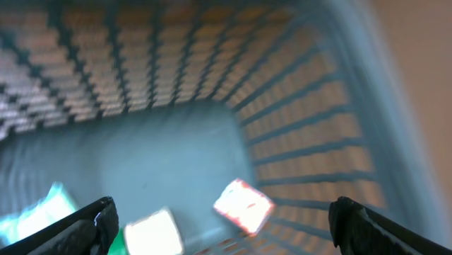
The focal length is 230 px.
Prompt: Relative to where the hand is now, is the small red-and-white packet at (242, 205) left or right? Return JSON.
Response: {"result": "right"}

Prompt: How far must the end effector move forward until its tips are level with the small red-and-white packet at (242, 205)? (in centimetres) Return JSON.
Response: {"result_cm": 21.3}

